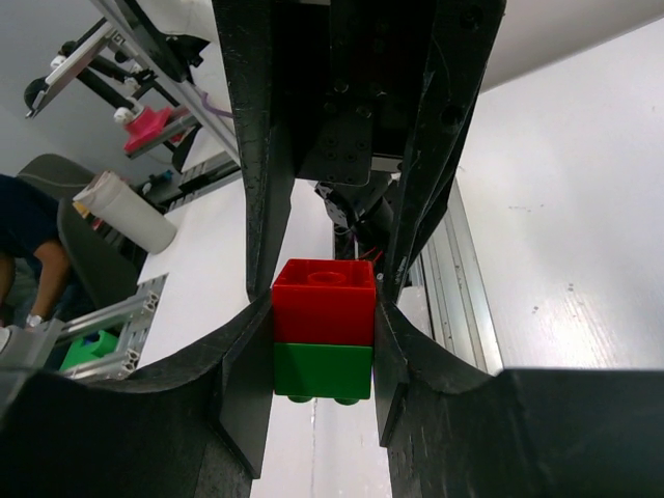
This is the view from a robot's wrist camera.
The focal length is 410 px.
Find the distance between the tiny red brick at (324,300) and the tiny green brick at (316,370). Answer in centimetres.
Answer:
About 2.3 centimetres.
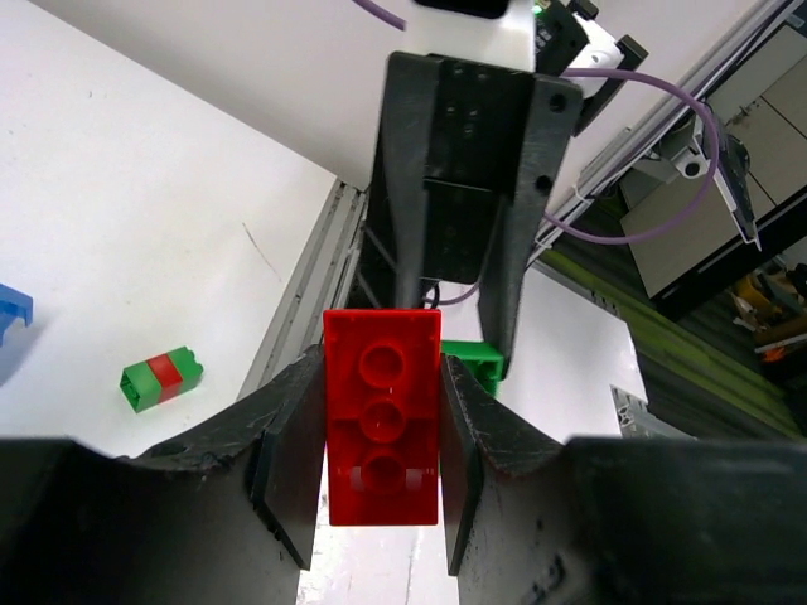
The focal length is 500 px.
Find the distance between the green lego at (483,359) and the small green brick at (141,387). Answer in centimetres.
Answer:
About 34.9 centimetres.
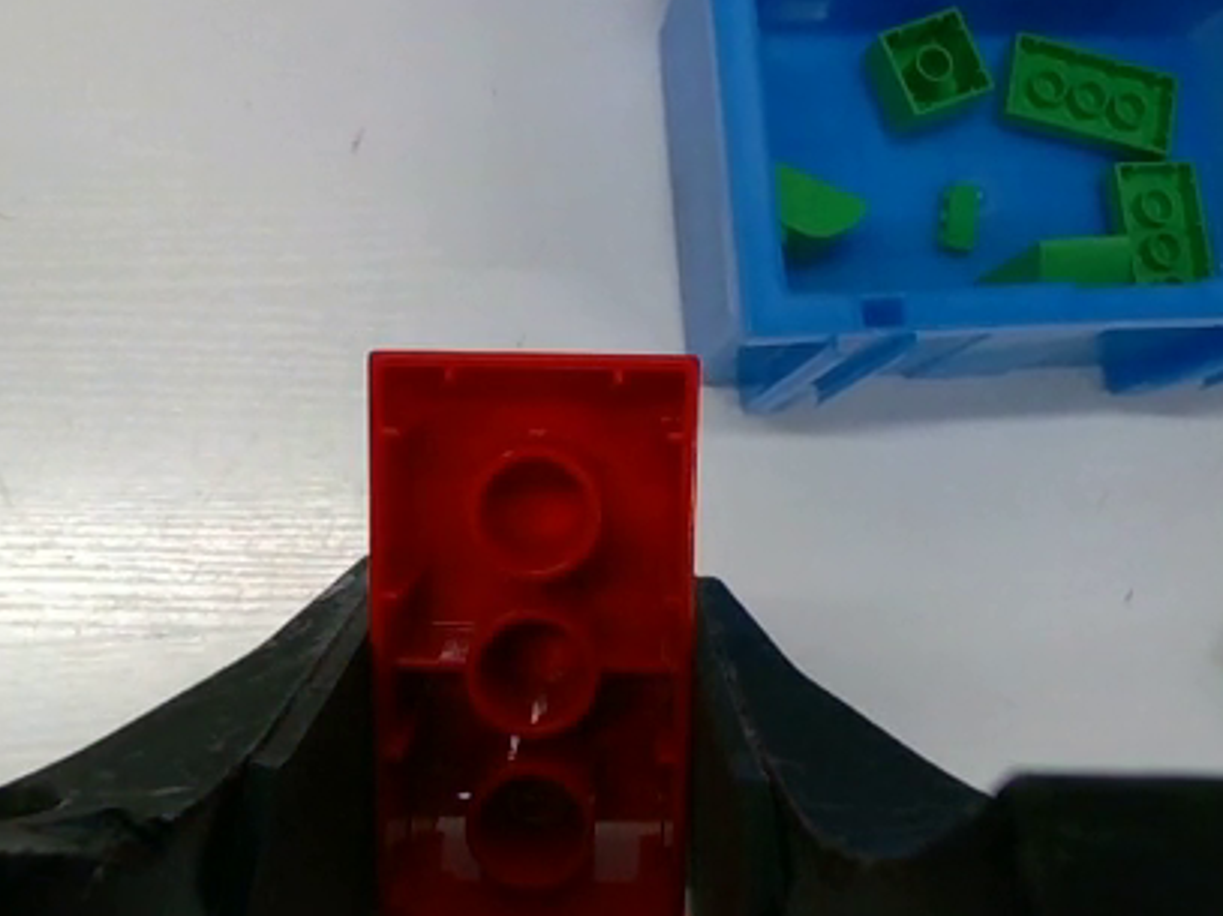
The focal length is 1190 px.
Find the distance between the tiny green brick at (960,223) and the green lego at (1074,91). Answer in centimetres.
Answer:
About 6.8 centimetres.
